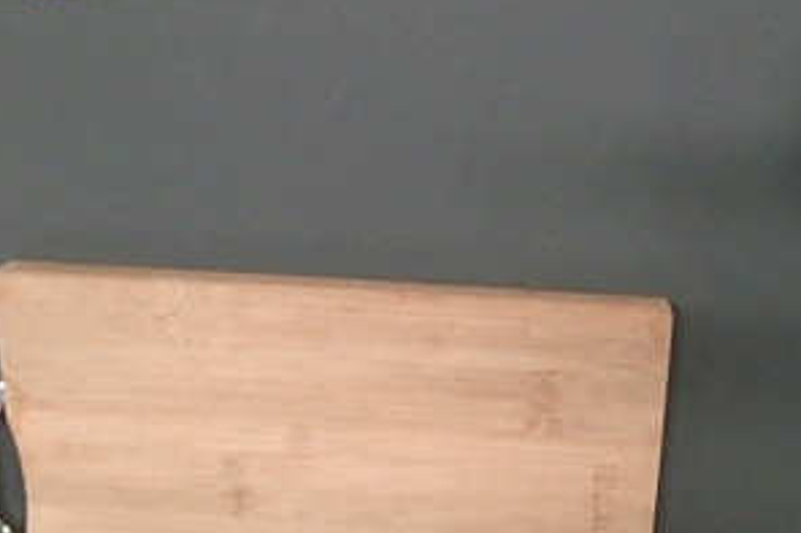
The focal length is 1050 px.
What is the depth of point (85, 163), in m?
0.498
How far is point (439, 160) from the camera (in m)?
0.491
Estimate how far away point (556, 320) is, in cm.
50.1
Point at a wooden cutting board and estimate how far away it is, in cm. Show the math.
Position in the image: (372, 488)
Edge pixels: (25, 469), (654, 507)
Size in pixels = sqrt((654 - 25)^2 + (507 - 469)^2) = 630 px
Physical size: about 32.3 cm
Distance from the camera = focal length * physical size / size in pixels = 1050 * 32.3 / 630 = 53.8 cm
